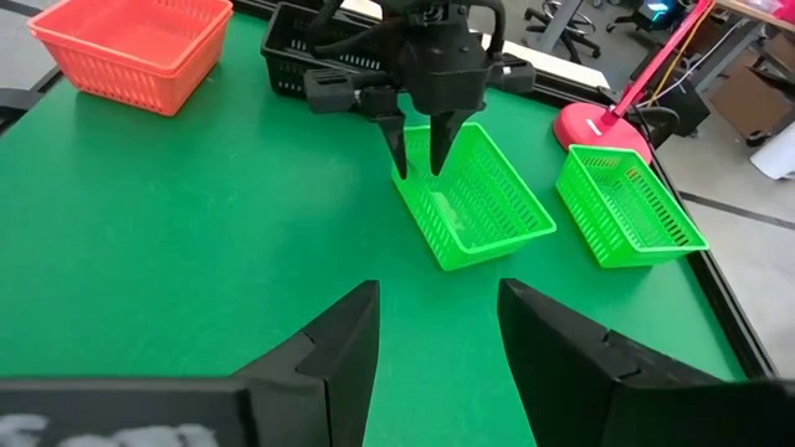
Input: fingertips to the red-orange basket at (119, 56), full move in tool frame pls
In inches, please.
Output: left by 9.4 in, then up by 2.8 in, then forward by 10.2 in
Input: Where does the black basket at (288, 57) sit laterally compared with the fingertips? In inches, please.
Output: left by 4.8 in
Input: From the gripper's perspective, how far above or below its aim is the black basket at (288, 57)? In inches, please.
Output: up by 2.9 in
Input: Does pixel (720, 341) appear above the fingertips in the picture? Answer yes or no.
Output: no
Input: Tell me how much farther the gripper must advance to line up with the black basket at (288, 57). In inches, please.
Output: about 13.6 in
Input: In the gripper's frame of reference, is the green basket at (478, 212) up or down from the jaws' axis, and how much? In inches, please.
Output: down by 3.0 in
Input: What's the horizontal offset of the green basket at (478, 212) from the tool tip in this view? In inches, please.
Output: right by 2.8 in
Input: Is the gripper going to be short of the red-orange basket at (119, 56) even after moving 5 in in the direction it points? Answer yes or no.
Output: yes
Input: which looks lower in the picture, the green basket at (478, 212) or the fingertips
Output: the fingertips
